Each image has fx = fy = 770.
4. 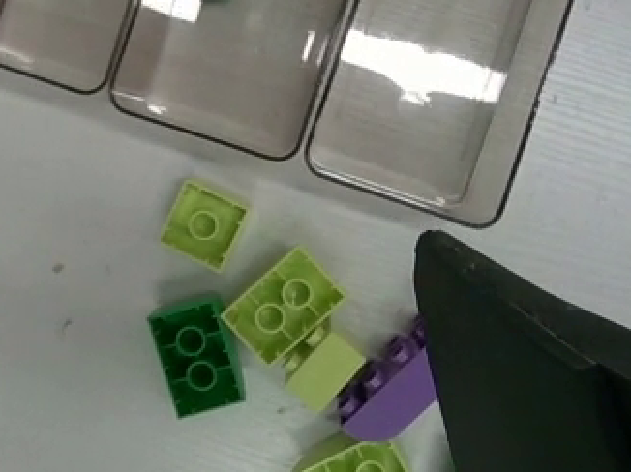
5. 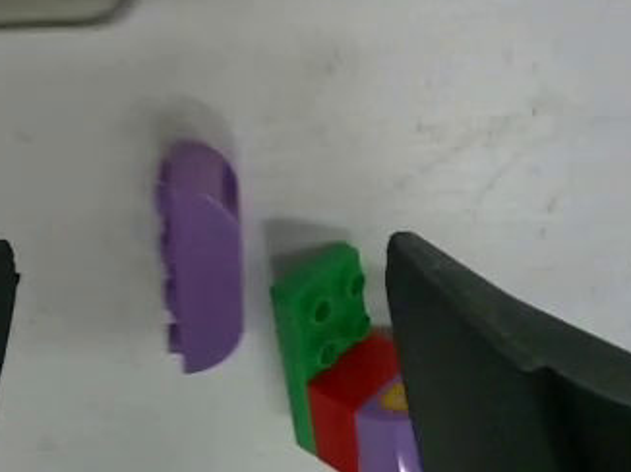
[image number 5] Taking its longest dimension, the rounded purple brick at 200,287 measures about 6.9 centimeters.
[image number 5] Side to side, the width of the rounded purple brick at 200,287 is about 2.3 centimeters.
